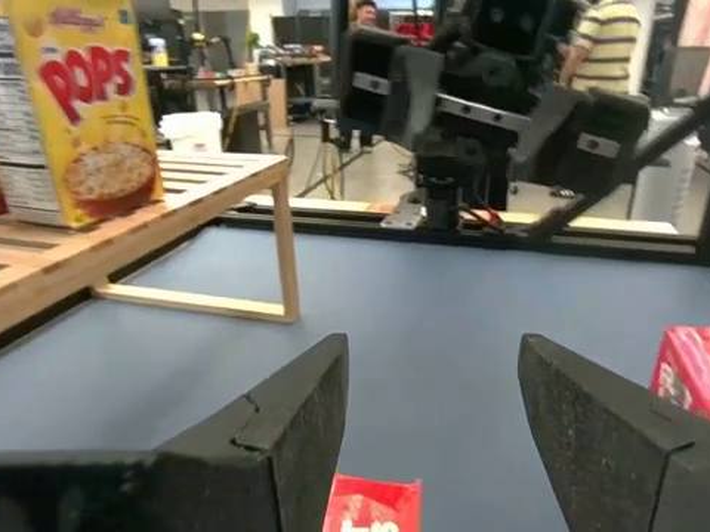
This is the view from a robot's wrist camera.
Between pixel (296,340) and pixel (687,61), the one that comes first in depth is pixel (296,340).
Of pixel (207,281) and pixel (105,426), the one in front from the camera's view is pixel (105,426).
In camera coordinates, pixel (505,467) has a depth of 31.4 centimetres.
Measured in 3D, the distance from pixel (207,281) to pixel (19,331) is 18.9 centimetres.
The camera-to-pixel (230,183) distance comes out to 36.2 centimetres.
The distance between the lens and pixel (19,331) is 49.9 centimetres.
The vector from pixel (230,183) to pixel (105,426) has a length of 20.6 centimetres.
